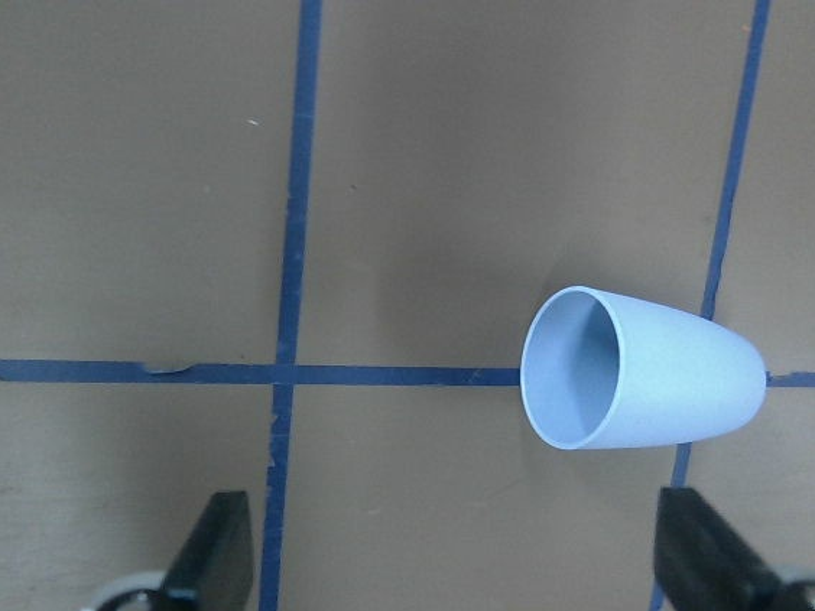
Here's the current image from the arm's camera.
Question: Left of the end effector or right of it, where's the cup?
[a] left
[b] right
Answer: [b] right

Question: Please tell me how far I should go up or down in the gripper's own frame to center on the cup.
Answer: Up: 0.3 in.

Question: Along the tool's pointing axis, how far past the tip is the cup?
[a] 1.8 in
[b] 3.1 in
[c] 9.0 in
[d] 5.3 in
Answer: [d] 5.3 in

